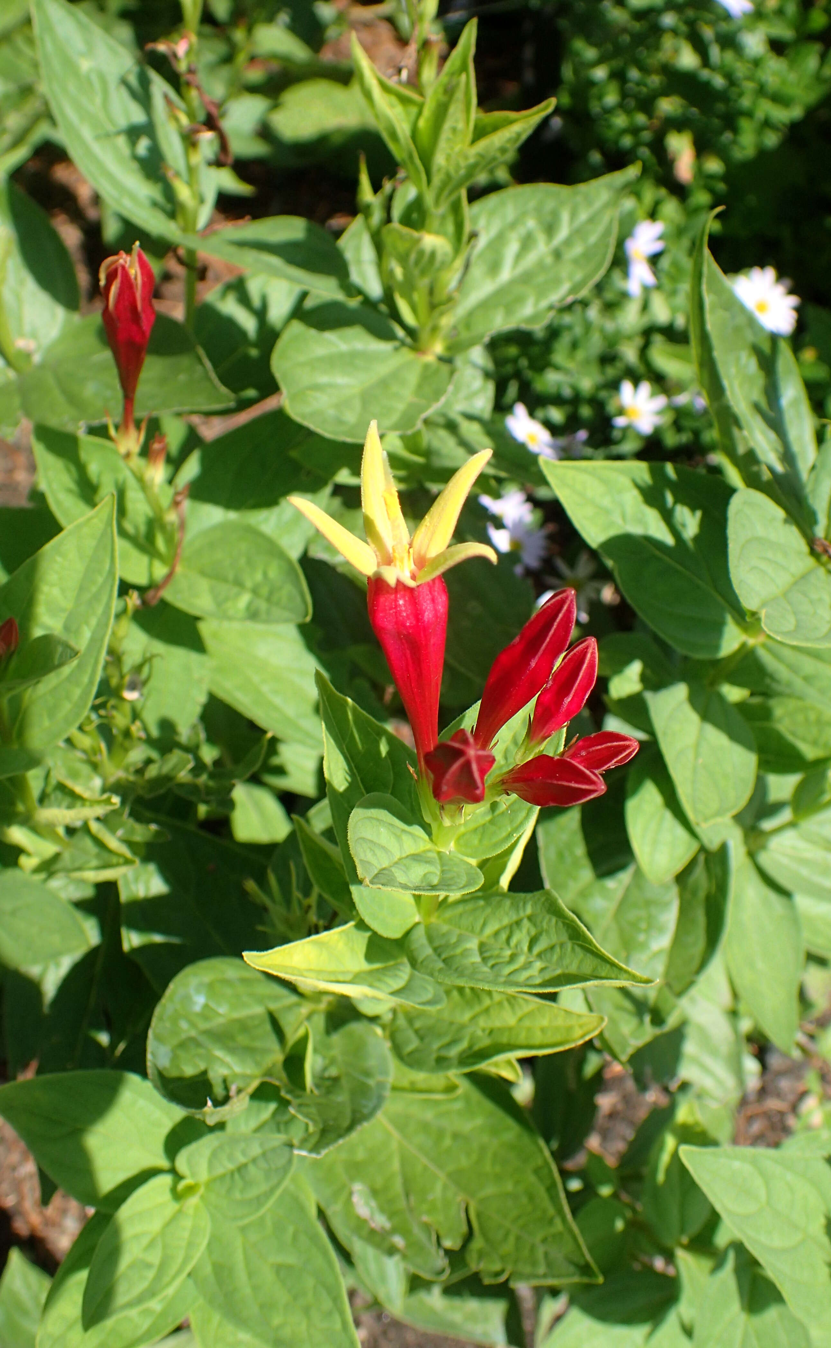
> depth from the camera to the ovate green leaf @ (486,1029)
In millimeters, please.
~204 millimetres
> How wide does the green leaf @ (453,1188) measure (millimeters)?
~37 millimetres
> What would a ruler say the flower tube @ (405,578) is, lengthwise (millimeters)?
~45 millimetres
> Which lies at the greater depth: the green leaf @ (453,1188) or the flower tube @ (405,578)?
the green leaf
